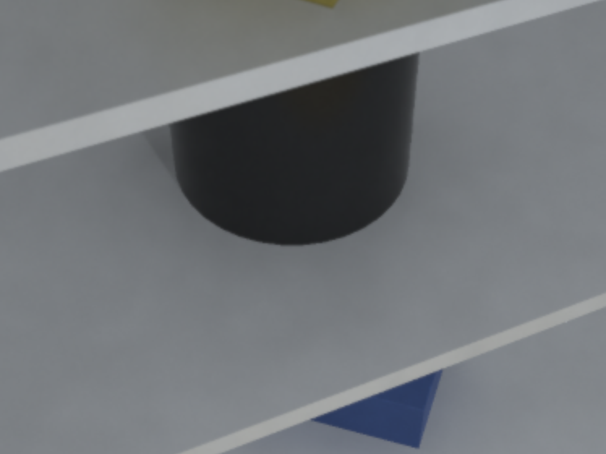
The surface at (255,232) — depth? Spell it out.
fifteen inches
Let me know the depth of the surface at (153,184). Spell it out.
sixteen inches
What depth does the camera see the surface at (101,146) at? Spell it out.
seventeen inches
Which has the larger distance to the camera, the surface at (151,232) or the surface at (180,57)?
the surface at (151,232)
